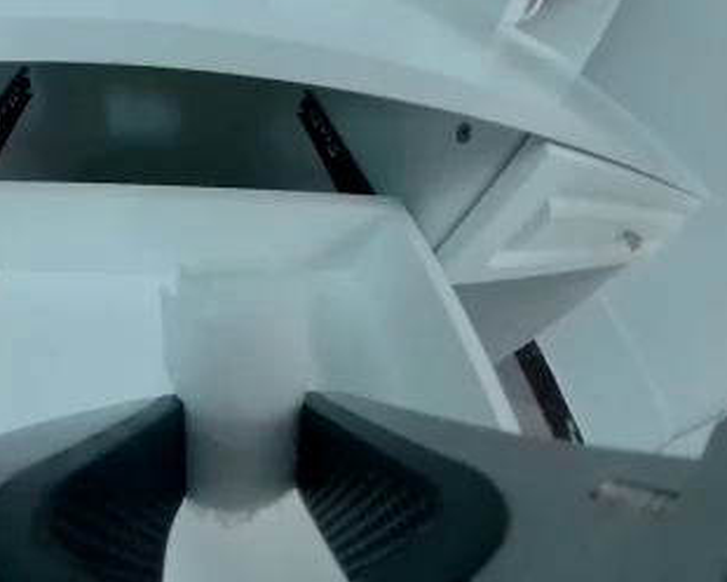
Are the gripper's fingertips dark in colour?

Yes, the fingertips are dark.

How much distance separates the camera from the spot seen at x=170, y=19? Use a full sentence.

Relative to the camera, the spot seen at x=170, y=19 sits at a depth of 7.4 cm.

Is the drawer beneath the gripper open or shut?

Open

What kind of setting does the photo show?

It shows white cabinetry with drawers, seen from close up.

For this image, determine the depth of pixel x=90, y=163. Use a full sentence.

The range from the camera to pixel x=90, y=163 is 36.2 cm.

